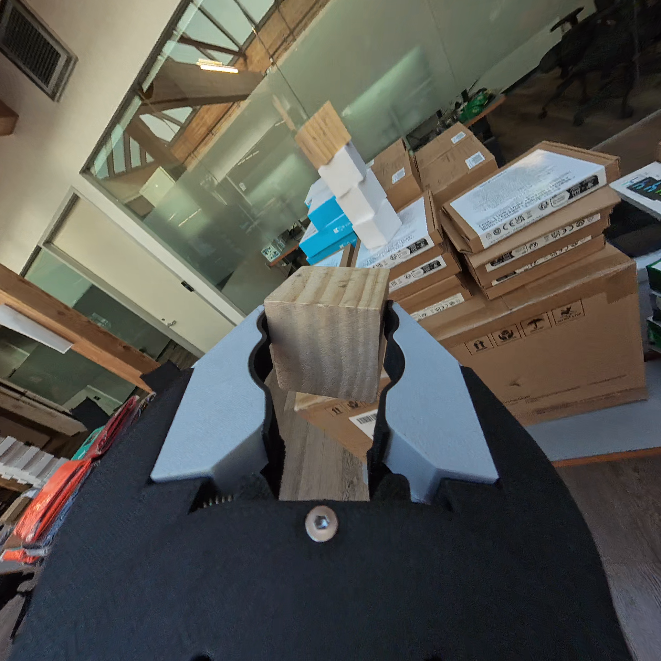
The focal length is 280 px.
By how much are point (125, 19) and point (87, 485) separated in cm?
301.6

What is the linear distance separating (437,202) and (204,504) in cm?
57.1

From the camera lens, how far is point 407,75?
197.0cm

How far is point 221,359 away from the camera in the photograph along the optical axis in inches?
3.77

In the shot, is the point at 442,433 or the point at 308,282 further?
the point at 308,282

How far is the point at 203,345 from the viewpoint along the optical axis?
400.7 centimetres

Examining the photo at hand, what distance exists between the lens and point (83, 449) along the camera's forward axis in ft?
5.974

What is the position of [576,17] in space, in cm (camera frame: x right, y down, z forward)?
(184.5, -234.9, 208.3)

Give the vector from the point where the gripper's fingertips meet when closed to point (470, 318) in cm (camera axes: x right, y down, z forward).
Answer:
(22.6, -0.4, 29.2)

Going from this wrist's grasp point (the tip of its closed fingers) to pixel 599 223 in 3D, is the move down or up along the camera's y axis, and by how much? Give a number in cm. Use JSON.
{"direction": "up", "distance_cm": 11.6}

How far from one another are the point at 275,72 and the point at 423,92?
1.086 m

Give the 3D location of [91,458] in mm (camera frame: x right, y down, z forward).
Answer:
(-1276, 684, 1482)

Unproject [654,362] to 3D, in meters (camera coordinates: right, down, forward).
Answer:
(0.632, 0.061, 0.541)

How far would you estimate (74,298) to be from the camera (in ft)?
11.729

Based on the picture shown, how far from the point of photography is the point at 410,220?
446mm

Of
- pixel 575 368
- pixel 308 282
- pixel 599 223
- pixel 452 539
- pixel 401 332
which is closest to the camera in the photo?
pixel 452 539

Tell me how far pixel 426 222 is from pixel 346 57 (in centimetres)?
231.1

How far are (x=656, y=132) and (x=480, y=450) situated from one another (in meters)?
3.114

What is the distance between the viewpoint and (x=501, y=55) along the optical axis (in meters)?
1.849

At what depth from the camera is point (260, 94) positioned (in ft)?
6.911

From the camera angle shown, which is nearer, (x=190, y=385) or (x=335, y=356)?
(x=190, y=385)

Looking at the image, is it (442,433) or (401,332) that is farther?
(401,332)

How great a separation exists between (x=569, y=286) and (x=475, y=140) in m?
0.348

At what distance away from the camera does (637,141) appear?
1912 mm

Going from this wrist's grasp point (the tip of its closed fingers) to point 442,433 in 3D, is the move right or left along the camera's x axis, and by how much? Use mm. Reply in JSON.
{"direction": "right", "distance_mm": 29}

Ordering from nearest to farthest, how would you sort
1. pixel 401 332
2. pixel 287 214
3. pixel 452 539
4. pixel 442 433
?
1. pixel 452 539
2. pixel 442 433
3. pixel 401 332
4. pixel 287 214

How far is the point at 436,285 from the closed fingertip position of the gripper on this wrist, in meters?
0.348
